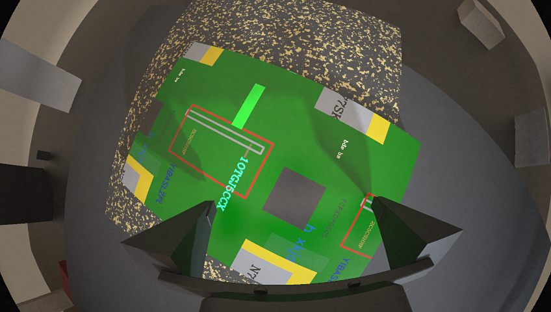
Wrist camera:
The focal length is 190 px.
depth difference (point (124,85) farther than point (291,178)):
1.7 in
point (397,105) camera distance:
5.3 in
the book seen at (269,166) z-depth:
4.8 in
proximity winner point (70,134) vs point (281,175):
Point (281,175)
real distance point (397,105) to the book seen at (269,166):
4.8 in
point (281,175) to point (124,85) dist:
8.6 in
